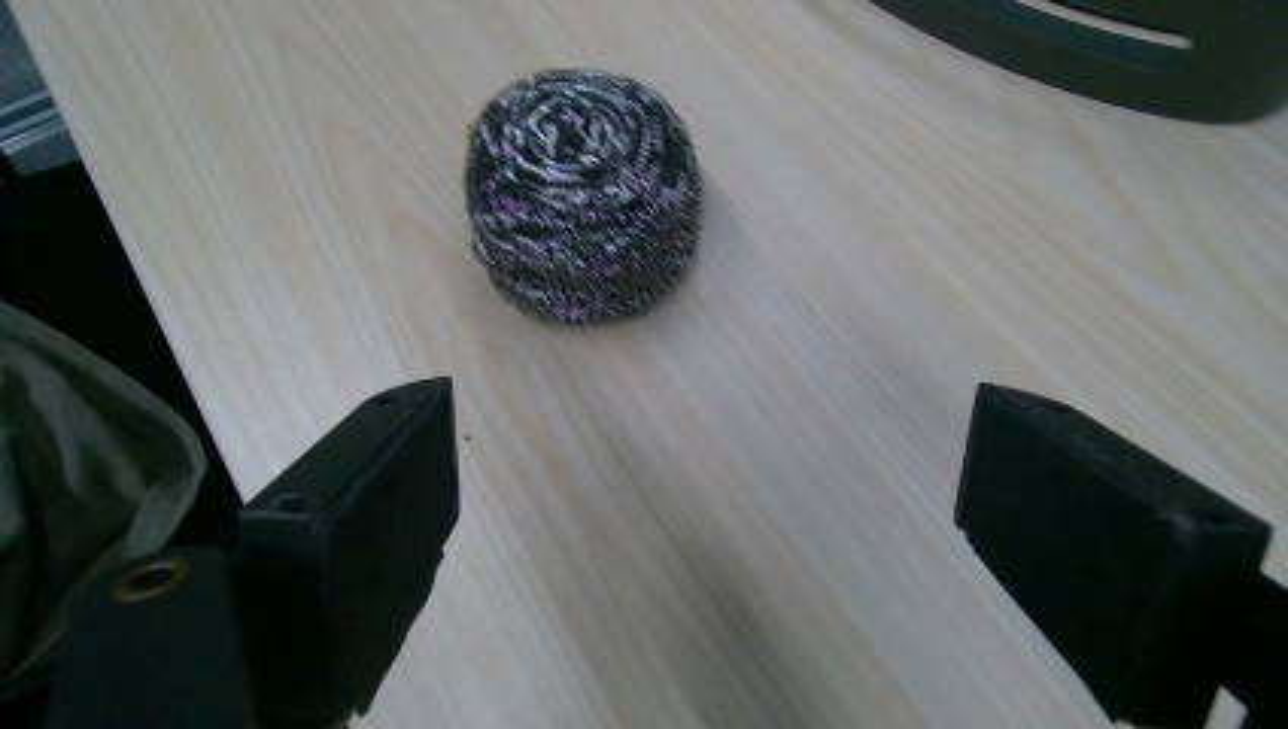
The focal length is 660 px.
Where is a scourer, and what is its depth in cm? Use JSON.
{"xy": [587, 189], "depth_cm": 14.9}
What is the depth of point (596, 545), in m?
0.159
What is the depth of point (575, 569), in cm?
15.7
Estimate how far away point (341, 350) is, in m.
0.176
